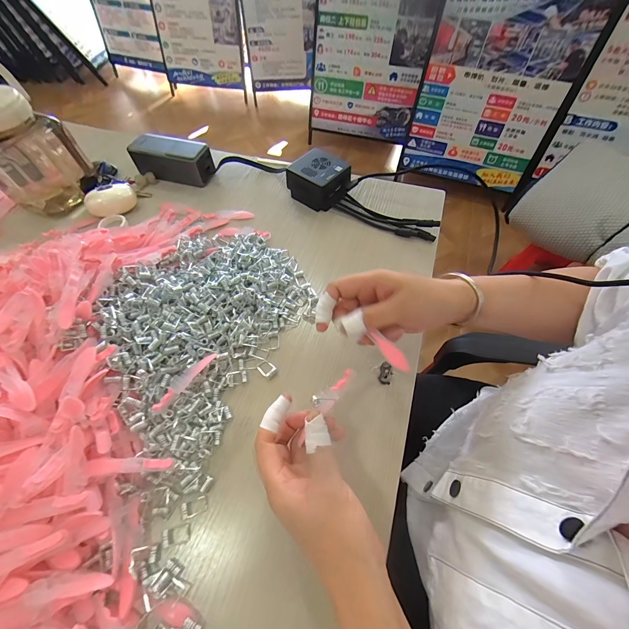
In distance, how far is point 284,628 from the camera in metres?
0.24

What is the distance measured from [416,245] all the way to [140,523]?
1.488 feet

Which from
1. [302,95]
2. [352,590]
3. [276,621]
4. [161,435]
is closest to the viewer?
[352,590]

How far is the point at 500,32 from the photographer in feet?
3.76

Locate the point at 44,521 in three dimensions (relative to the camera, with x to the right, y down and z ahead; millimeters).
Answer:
(-213, 163, 235)

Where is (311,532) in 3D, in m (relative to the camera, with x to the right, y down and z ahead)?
(-0.002, 0.147, 0.201)

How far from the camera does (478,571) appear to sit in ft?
0.66

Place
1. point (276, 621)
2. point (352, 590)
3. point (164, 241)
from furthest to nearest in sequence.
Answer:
point (164, 241) > point (276, 621) > point (352, 590)

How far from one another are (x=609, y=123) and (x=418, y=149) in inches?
28.62

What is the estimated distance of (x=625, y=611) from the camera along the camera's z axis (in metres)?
0.14

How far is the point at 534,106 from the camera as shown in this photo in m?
1.22

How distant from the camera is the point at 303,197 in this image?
476 mm

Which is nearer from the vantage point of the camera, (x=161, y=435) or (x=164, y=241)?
(x=161, y=435)

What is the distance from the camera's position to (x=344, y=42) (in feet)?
4.96

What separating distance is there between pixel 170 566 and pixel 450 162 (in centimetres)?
171.1

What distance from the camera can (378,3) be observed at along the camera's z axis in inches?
58.21

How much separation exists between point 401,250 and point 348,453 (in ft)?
1.00

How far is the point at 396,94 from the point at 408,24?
313 millimetres

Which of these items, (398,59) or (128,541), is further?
(398,59)

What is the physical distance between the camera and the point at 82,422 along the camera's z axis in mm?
271

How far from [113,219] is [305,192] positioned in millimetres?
301

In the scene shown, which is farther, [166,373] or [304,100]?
[304,100]

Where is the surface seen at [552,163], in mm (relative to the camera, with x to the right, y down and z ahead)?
(1072, -679, 1344)
